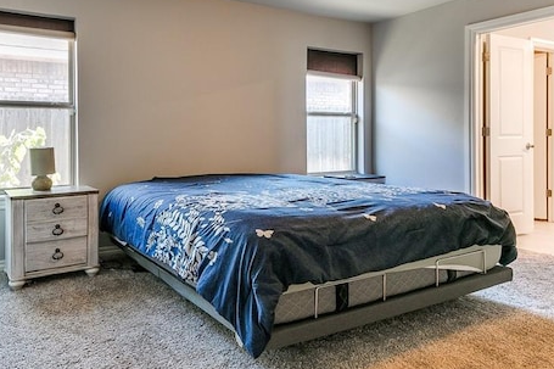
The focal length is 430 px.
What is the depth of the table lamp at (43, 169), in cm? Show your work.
Endpoints: (40, 146), (43, 191)
Actual span ≈ 32.6 cm
Apparent span = √((43 - 40)² + (191 - 146)²) = 45 px
Depth = focal length × actual span / apparent span = 430 × 32.6 / 45 = 311.5 cm
